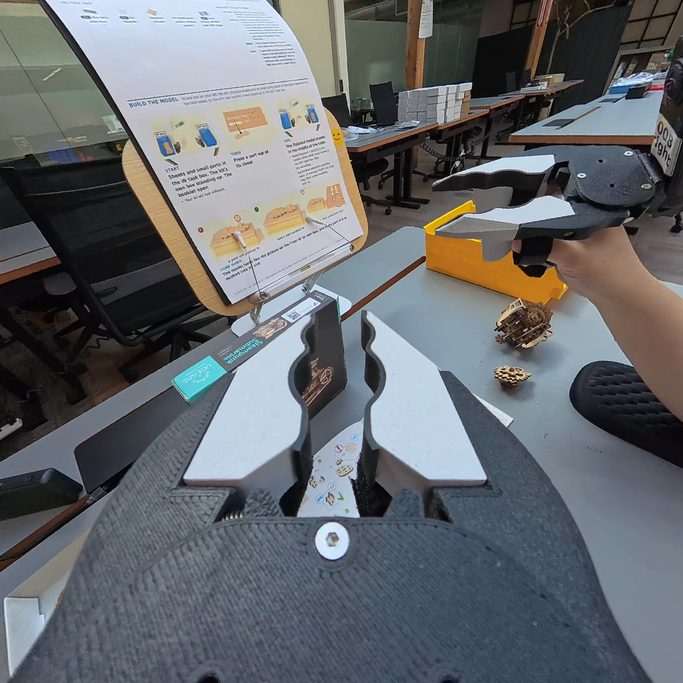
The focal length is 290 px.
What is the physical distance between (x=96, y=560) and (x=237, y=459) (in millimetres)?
28

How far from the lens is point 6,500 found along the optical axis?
328 mm

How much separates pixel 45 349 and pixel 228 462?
6.721ft

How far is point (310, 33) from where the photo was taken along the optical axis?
12.935 ft

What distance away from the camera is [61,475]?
13.55 inches

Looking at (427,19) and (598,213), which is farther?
(427,19)

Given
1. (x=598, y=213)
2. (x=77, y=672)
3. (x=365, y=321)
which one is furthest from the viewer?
(x=598, y=213)

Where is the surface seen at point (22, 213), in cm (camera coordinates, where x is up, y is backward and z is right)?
(73.0, -164.0, -182.3)

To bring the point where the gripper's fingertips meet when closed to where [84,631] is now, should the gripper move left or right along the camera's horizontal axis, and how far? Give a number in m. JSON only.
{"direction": "left", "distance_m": 0.037}

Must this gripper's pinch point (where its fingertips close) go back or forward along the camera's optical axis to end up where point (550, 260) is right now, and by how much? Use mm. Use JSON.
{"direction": "forward", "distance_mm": 122}

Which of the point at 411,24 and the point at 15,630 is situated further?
the point at 411,24

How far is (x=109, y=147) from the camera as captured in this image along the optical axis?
3.074 meters

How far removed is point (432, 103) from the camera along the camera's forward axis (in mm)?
2672

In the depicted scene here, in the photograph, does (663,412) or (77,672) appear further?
(663,412)

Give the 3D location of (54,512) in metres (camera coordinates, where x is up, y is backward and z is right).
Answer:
(-0.212, -0.354, -0.354)

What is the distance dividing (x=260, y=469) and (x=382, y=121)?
14.140ft

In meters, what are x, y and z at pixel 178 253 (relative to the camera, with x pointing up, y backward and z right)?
(0.112, -0.363, -0.207)

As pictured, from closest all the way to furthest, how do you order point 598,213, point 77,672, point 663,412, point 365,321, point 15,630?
point 77,672 → point 365,321 → point 598,213 → point 15,630 → point 663,412

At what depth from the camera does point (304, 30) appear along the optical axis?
3863mm

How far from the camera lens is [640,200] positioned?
21.1 centimetres

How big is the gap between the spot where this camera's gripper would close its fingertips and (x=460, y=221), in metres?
0.165

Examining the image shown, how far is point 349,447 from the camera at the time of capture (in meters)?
0.368

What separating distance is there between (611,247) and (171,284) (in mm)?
1417

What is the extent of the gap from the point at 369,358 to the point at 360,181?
313.9cm

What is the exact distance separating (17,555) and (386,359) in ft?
1.649

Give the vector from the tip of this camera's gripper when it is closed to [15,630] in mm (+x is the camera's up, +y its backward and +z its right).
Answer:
(-270, -100, -288)

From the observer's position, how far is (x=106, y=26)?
0.306 metres
